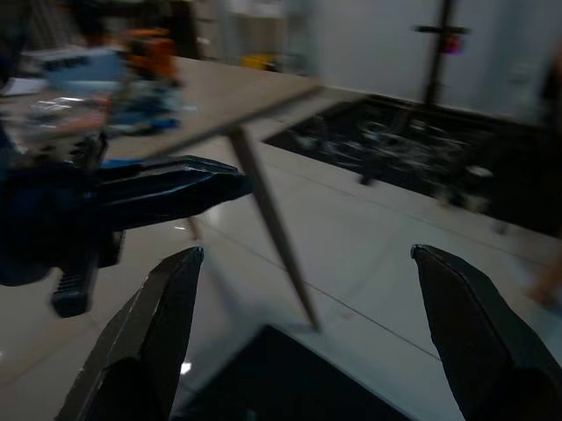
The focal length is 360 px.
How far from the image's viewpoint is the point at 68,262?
7.32 inches

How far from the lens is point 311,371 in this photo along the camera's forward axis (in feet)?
2.83

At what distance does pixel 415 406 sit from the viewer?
786 millimetres

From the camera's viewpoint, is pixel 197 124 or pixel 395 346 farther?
pixel 395 346

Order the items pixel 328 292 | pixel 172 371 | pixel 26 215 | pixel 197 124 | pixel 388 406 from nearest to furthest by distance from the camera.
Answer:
pixel 172 371 < pixel 26 215 < pixel 197 124 < pixel 388 406 < pixel 328 292

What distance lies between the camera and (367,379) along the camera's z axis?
839 millimetres

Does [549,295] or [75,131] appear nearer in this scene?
[75,131]

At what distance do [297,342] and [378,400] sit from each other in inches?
9.13

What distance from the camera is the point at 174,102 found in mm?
644

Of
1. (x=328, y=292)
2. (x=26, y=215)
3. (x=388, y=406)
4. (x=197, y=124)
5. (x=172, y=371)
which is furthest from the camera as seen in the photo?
(x=328, y=292)

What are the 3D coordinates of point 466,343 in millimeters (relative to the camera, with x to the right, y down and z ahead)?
(42, 31, 79)

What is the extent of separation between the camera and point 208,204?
202 mm

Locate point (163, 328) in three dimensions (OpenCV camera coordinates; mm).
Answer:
(-25, 27, 77)

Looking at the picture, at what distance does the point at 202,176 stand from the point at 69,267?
83mm

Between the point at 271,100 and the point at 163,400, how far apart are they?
0.60 meters

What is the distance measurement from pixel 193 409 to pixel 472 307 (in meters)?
0.90

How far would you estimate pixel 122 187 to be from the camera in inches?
7.40

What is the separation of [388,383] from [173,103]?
76.9 cm

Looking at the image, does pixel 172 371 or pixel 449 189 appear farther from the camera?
pixel 449 189

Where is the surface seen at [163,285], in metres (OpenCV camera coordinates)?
(-0.027, 0.019, 0.082)

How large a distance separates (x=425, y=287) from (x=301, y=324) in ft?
3.00

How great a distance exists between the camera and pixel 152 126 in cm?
56.1

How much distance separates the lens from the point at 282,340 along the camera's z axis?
933 mm
